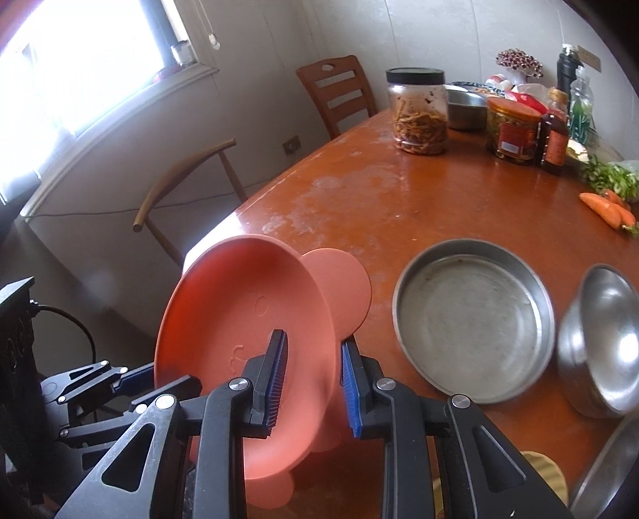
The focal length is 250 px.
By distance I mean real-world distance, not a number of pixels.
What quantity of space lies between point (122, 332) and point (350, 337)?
1086mm

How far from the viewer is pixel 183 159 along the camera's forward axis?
742 millimetres

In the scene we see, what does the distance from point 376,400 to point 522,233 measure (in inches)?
10.00

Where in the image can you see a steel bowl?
(602, 343)

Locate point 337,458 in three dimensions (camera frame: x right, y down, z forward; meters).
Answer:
(0.015, 0.123, 0.130)

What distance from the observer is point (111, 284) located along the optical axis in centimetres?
70.8

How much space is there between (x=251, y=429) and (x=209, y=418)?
0.015m

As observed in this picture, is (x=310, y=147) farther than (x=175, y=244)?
Yes

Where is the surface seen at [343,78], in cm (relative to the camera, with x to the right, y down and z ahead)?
(13.8, -95.5, 91.8)

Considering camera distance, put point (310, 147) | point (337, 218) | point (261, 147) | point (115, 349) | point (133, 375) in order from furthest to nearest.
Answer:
point (310, 147) → point (261, 147) → point (115, 349) → point (337, 218) → point (133, 375)

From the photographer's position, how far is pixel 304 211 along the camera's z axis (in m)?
0.300

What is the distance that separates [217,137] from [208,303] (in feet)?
3.146

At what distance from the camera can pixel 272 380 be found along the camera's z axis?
0.276 feet

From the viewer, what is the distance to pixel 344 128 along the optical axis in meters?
1.233

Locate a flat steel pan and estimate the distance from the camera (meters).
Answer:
(473, 319), 0.164 meters

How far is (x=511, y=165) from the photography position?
0.272 meters

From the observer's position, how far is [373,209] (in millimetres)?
272

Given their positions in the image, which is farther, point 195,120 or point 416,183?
point 195,120

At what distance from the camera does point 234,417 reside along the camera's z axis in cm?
6.4
